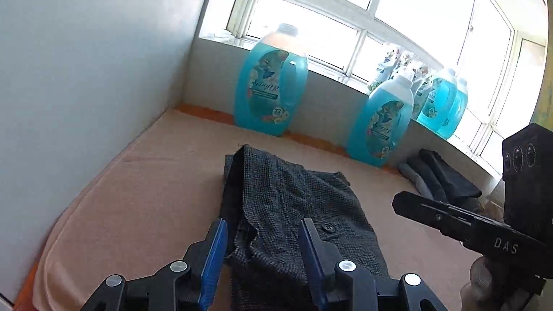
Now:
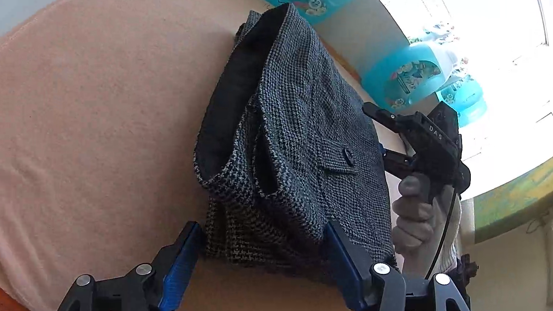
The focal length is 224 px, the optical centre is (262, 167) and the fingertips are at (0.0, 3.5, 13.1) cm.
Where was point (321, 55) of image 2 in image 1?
[280, 171]
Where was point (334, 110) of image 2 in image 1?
[304, 203]
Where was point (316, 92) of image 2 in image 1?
[284, 199]
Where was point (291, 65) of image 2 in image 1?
[259, 192]
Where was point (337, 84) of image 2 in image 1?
[303, 182]
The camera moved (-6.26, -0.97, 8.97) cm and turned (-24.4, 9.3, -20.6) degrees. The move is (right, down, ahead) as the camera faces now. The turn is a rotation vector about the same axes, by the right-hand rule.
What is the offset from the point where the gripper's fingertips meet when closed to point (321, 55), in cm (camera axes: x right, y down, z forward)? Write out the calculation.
Same point in image 1: (280, 171)
Lens distortion: too large to triangulate
Depth by eye ≈ 19.0 cm
Right of the camera ≈ 5.6 cm
Down from the camera ≈ -10.7 cm
Offset = (right, down, depth) − fingertips = (5.6, -10.7, 19.0) − (0.0, 3.5, 13.1) = (5.6, -14.2, 5.9) cm
Between the fingers? no
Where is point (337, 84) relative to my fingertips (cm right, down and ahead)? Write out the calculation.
Same point in image 1: (303, 182)
Lens distortion: too large to triangulate
Depth by eye ≈ 20.5 cm
Right of the camera ≈ 7.5 cm
Down from the camera ≈ -8.3 cm
Offset = (right, down, depth) − fingertips = (7.5, -8.3, 20.5) − (0.0, 3.5, 13.1) = (7.5, -11.8, 7.4) cm
Between the fingers? no
